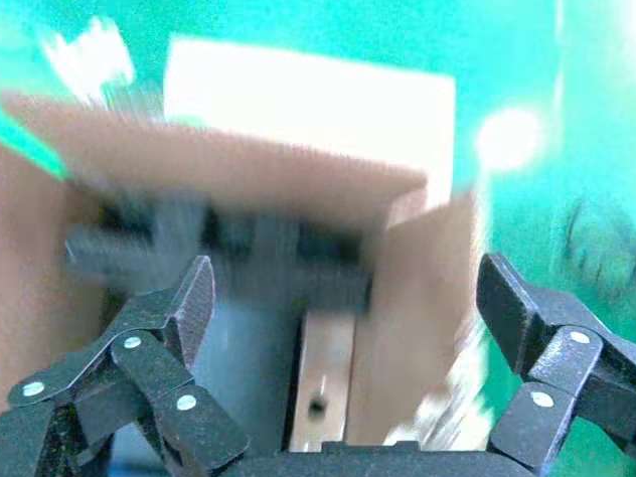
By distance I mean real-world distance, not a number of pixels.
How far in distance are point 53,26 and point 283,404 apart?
38.4cm

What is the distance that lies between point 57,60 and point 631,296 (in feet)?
1.94

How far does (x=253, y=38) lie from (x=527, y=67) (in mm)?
270

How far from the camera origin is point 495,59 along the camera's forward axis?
1.414ft

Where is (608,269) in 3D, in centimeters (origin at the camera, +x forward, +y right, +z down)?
(44.2, 29.5, 3.1)

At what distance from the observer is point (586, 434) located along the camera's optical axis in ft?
1.43

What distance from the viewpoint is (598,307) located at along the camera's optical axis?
0.44 m

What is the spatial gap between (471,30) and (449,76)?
0.05 metres

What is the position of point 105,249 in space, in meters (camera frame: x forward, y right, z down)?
(0.298, -0.145, 0.007)

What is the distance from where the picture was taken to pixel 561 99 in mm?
438

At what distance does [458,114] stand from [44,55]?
0.38m

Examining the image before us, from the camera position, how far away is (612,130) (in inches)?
17.52

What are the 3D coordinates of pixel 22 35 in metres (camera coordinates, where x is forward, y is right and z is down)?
(0.375, -0.253, -0.174)

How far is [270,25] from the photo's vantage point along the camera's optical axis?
40.4cm

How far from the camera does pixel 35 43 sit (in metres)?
0.38

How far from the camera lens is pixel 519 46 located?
1.425 ft

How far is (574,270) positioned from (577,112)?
0.16 m

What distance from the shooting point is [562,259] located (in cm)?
43.5
